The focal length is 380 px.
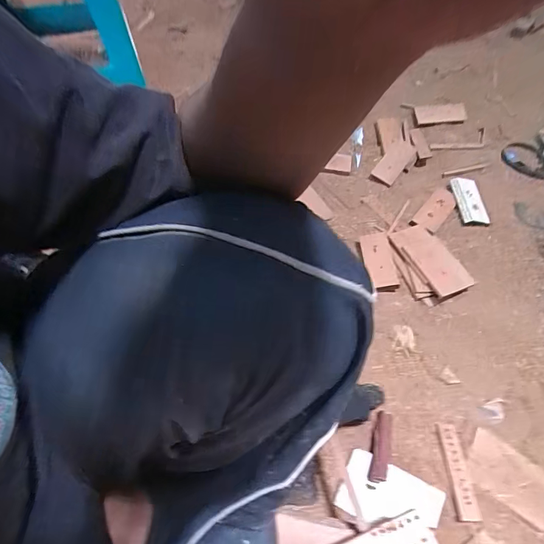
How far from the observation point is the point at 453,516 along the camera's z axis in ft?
1.69

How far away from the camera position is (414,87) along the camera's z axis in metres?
1.02

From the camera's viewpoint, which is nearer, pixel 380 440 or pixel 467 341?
pixel 380 440

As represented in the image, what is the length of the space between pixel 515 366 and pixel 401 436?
0.773ft

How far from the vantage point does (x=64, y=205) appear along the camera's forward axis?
22.1cm

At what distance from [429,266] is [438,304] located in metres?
0.07

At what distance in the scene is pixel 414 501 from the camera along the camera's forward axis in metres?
0.52

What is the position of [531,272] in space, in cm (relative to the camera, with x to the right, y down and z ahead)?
(49.3, 0.1, 72.6)

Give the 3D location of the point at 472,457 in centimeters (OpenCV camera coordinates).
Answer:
(28.9, 26.7, 55.1)

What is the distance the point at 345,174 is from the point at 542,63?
25.12 inches

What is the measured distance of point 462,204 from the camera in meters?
0.80

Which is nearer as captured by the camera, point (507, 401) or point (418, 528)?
point (418, 528)

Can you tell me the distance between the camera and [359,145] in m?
0.91

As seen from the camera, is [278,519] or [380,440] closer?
[278,519]

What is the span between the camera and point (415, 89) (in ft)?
3.39

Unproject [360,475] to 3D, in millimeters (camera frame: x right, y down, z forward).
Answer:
(126, 290, 544)

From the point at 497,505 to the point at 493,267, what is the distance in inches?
16.00

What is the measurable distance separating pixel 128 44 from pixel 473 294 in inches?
33.55

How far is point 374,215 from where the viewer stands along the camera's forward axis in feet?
2.69

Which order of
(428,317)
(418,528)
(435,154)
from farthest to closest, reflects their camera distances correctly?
(435,154) > (428,317) > (418,528)

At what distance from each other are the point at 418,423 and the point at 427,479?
0.08 m

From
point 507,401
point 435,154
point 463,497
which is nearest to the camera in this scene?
point 463,497

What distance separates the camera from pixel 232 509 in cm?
28.7
